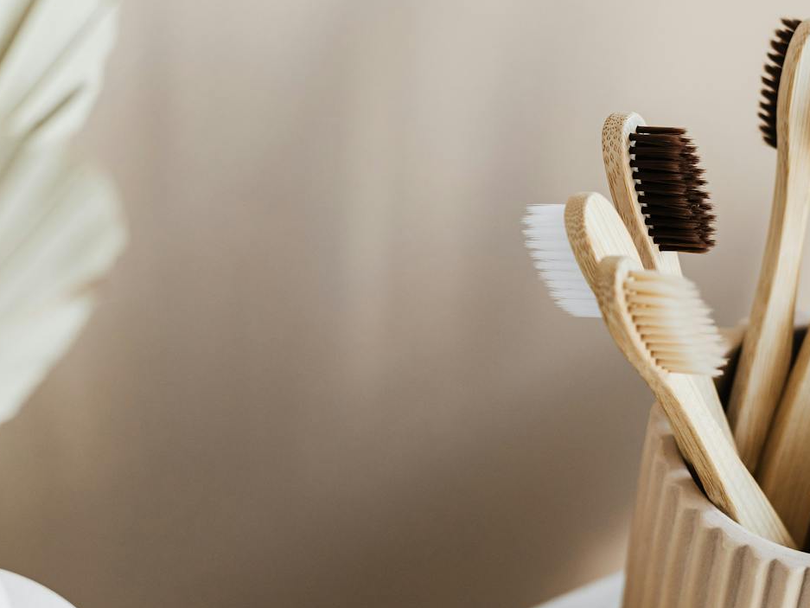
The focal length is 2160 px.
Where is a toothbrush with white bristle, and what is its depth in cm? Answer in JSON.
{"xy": [665, 354], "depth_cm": 43.5}
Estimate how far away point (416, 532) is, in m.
0.62
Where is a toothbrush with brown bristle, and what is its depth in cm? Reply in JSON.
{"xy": [792, 201], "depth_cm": 49.2}
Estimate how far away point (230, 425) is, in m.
0.56
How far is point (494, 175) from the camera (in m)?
0.56
